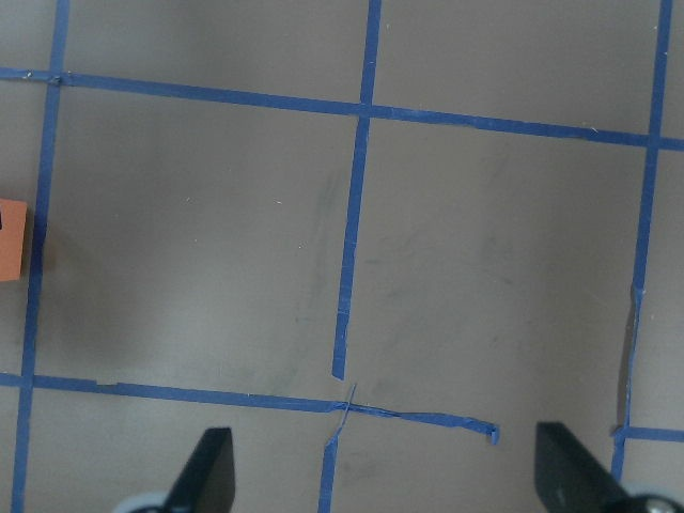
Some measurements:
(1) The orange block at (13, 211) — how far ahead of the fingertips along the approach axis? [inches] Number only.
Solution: 8.7
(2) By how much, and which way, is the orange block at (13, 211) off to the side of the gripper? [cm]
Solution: left by 26.5
